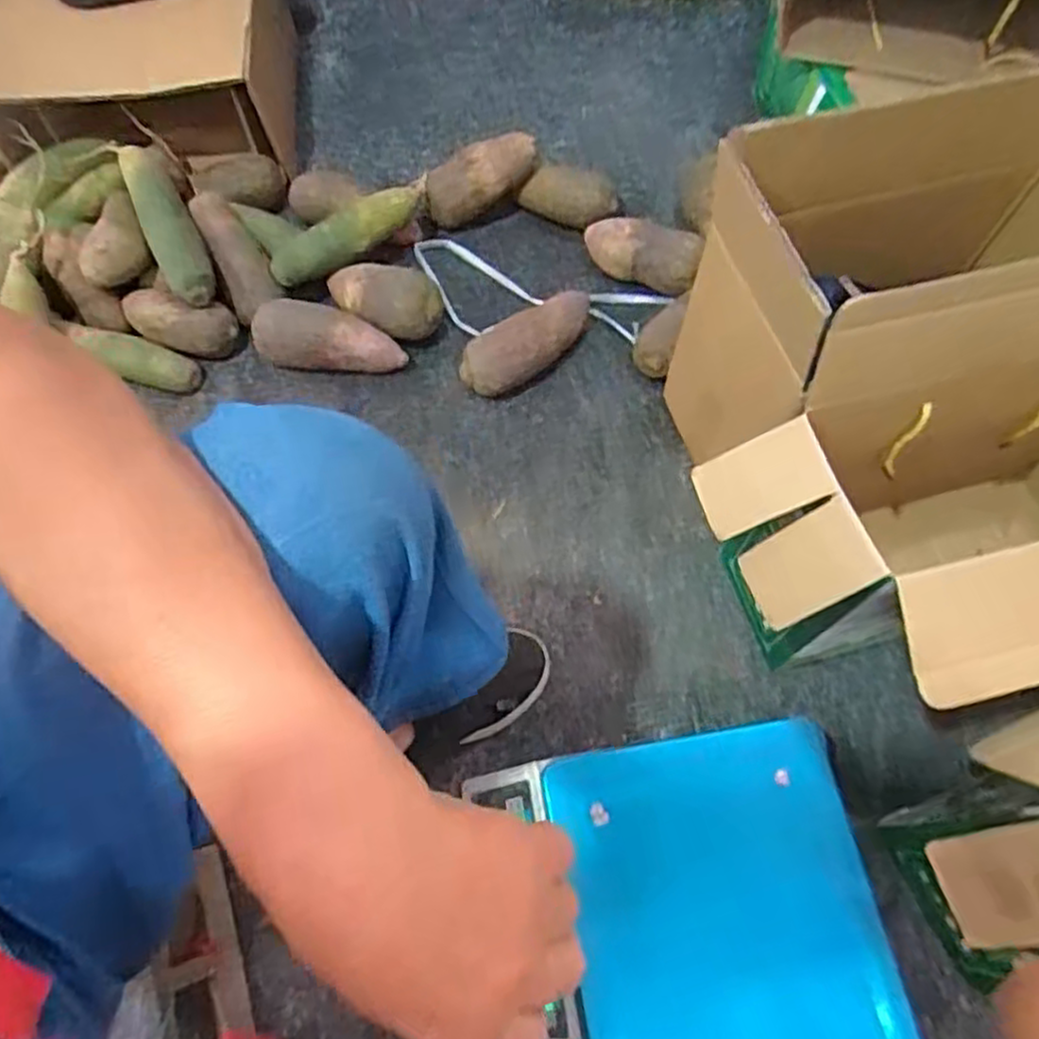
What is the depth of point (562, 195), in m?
0.910
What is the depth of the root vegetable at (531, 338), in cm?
84.6
